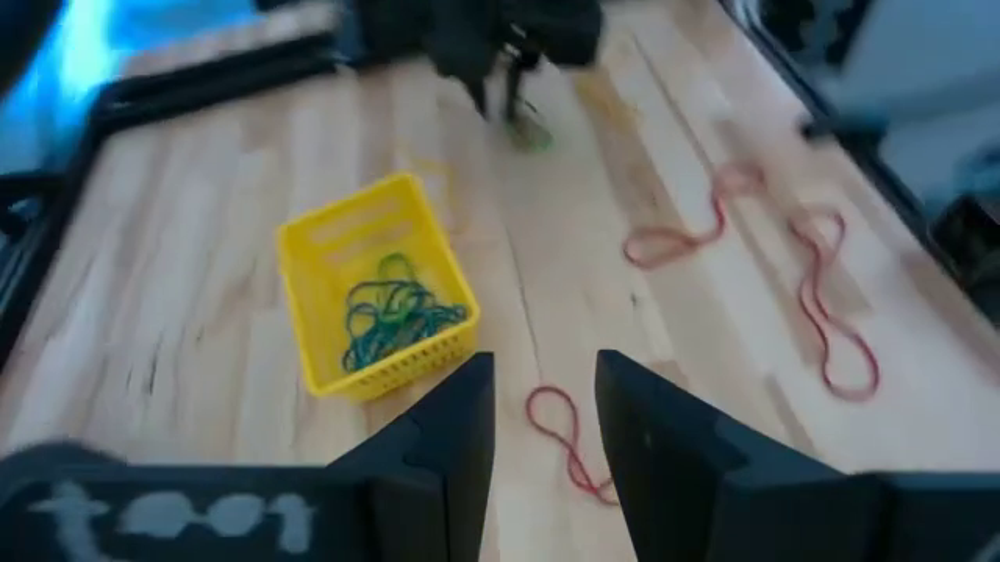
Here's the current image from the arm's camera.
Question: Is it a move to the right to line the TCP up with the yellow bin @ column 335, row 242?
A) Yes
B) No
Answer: B) No

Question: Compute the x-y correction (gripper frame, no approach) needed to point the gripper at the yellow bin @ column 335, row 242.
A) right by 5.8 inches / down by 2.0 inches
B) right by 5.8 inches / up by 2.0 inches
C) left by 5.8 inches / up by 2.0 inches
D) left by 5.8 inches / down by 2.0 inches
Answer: D) left by 5.8 inches / down by 2.0 inches

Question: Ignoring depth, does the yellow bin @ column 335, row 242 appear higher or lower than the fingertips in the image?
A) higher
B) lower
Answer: A) higher

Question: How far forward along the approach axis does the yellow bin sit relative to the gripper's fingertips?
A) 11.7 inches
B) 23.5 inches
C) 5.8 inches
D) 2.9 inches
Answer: A) 11.7 inches

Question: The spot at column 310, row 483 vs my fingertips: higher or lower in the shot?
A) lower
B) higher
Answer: A) lower

